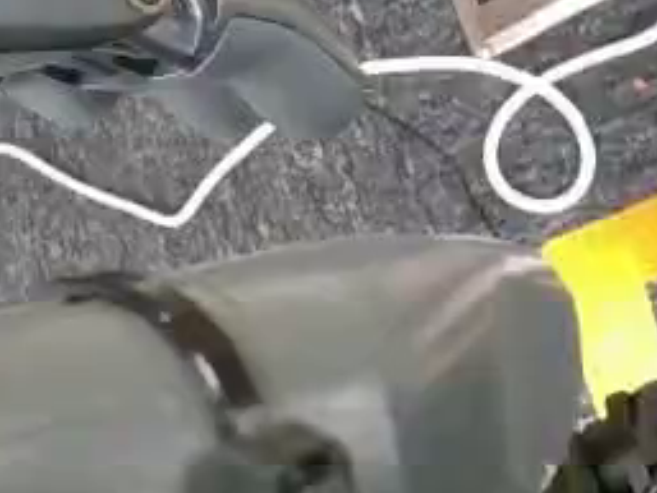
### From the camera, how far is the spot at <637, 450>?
21.9 cm.

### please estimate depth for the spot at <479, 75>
65.6 cm.

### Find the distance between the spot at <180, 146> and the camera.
73.2 cm.

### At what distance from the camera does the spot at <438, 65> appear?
64.6 cm.

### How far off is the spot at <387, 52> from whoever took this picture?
68.3 cm.

